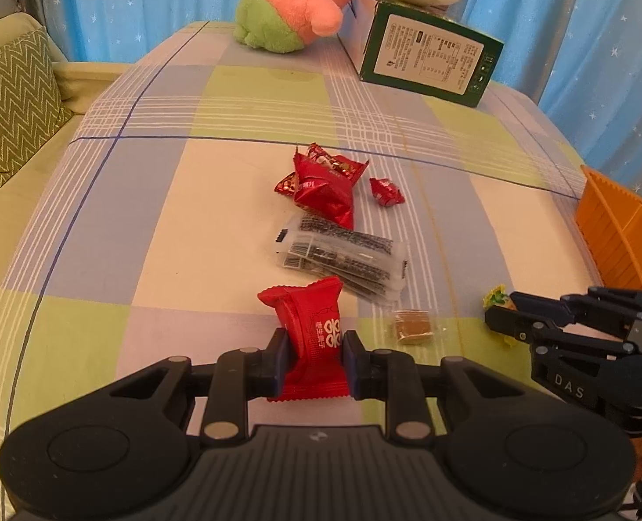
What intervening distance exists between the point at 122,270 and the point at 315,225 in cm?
13.9

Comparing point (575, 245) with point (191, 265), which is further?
point (575, 245)

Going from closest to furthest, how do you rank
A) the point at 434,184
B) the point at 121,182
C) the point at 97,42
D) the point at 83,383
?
the point at 83,383
the point at 121,182
the point at 434,184
the point at 97,42

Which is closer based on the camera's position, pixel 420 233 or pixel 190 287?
pixel 190 287

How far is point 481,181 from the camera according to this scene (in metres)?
0.334

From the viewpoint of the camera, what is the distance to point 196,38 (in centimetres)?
44.3

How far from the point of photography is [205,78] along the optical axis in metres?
0.354

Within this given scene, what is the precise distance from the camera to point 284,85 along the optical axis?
36.8 centimetres

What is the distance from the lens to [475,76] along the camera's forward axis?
1.335 ft

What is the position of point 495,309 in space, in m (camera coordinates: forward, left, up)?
(0.205, -0.123, -0.034)

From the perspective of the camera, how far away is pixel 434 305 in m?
0.229

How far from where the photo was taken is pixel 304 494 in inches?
1.74

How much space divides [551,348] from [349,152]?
0.819 feet

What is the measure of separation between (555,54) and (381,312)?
78.1 centimetres

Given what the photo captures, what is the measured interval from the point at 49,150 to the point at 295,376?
41.21 inches

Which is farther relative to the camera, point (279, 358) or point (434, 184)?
point (434, 184)

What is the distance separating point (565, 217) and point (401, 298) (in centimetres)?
30.2

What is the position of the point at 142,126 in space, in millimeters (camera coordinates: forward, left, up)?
(283, 184, 139)

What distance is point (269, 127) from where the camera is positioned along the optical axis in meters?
0.311

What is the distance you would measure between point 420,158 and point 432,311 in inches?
7.17

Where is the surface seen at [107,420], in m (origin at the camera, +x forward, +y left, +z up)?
(0.055, 0.047, -0.035)

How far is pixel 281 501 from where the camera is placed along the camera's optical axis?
42 mm

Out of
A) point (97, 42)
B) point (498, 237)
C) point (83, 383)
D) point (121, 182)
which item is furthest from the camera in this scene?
point (97, 42)
